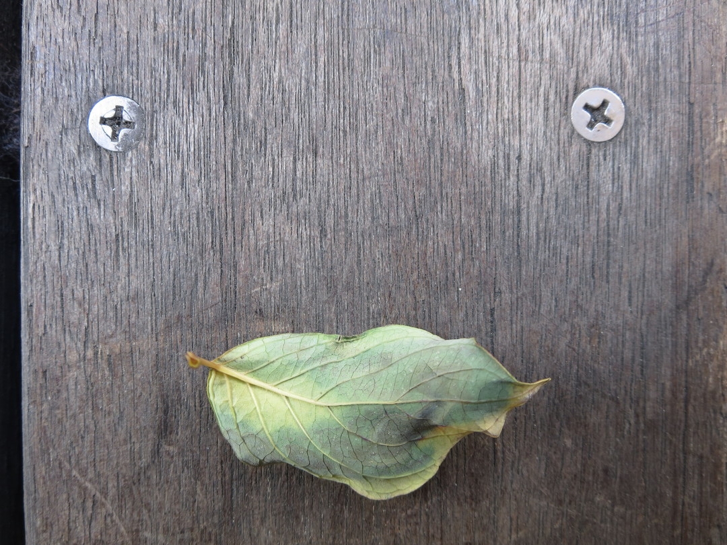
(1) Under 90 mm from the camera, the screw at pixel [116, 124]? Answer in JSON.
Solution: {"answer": false}
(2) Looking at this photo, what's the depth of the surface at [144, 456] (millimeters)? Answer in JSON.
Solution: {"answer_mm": 114}
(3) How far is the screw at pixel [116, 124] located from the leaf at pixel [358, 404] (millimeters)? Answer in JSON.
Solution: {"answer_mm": 65}
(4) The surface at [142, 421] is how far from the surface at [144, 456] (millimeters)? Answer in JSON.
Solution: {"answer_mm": 6}
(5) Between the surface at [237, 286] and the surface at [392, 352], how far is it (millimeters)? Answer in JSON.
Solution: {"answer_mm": 31}
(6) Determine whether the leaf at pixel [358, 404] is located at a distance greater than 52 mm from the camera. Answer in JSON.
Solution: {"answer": true}
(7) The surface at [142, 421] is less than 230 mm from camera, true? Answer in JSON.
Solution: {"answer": true}
